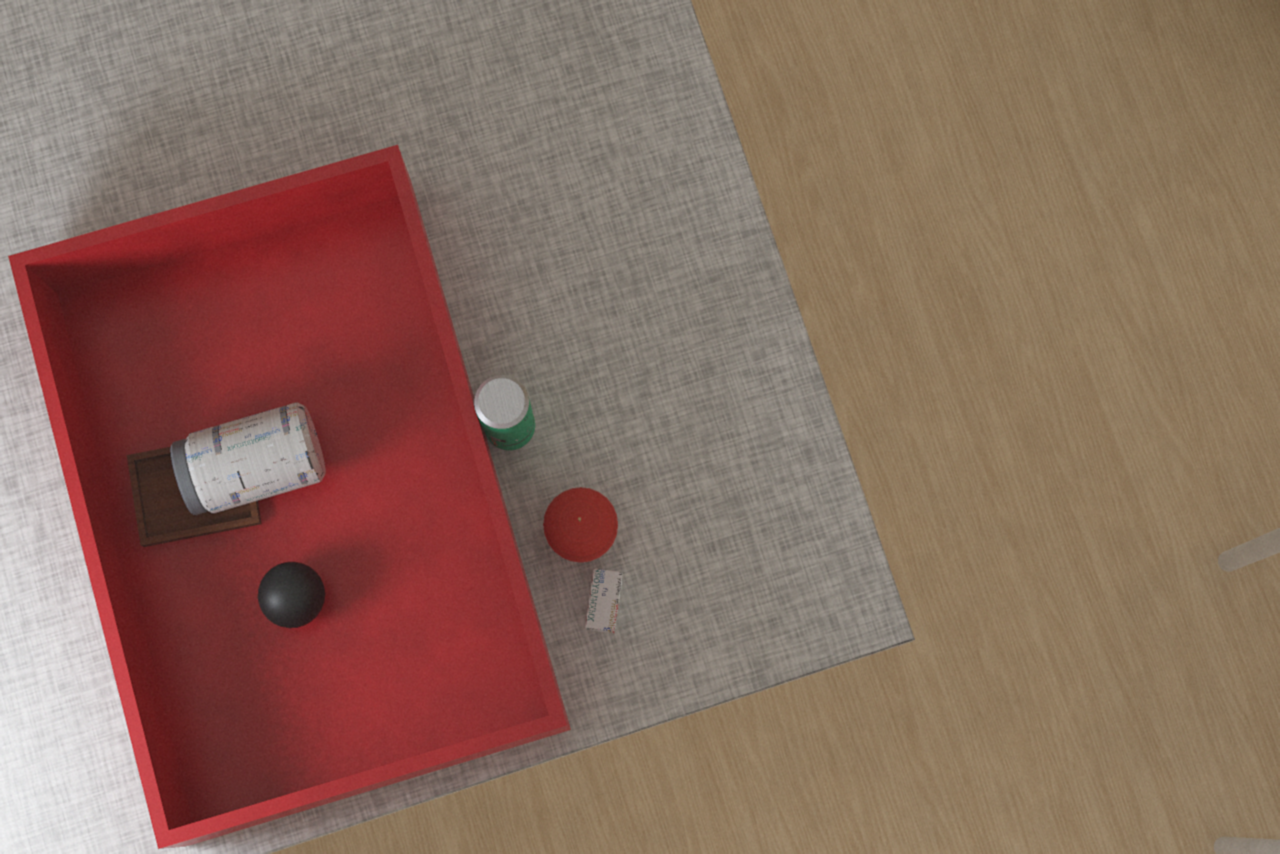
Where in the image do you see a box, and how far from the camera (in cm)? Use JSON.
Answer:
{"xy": [604, 600], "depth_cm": 206.6}

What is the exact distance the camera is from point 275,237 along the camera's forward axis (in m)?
2.15

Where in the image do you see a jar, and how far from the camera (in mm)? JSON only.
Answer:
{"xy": [248, 459], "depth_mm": 2026}

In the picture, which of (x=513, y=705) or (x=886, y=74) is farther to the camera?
(x=886, y=74)

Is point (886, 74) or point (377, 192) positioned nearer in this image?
point (377, 192)

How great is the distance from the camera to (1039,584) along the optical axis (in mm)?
2774

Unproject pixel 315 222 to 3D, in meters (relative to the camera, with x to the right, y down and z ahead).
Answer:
(-0.341, -0.215, 2.158)

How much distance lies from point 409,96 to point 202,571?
0.55m

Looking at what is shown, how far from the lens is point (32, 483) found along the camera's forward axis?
2111mm

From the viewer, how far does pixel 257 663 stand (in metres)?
2.08

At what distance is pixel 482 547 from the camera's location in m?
2.10

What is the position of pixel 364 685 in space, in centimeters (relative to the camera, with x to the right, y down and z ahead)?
(-27.8, 26.1, 207.1)

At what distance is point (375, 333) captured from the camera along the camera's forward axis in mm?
2136

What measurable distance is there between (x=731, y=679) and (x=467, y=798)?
2.493ft

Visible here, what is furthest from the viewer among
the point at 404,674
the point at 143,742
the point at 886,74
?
the point at 886,74

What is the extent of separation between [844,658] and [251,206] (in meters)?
0.75

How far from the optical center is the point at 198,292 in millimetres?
2144

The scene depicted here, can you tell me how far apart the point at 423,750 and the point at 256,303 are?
1.626 ft

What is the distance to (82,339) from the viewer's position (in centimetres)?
213.5
